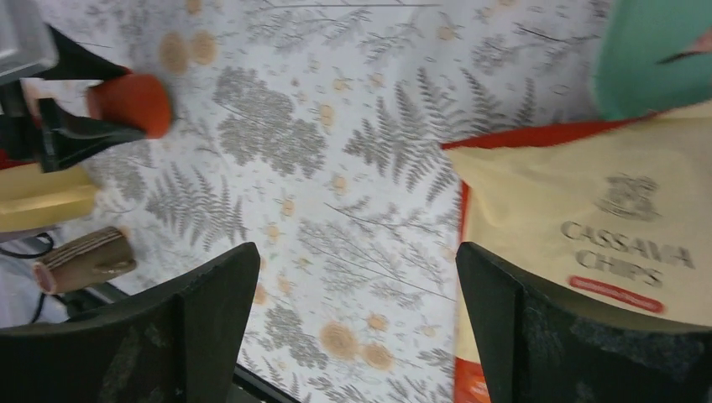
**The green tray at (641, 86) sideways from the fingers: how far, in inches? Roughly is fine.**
Right by 6 in.

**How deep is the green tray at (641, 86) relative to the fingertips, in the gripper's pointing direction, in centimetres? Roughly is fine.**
Roughly 10 cm.

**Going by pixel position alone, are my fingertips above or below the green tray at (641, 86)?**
Below.

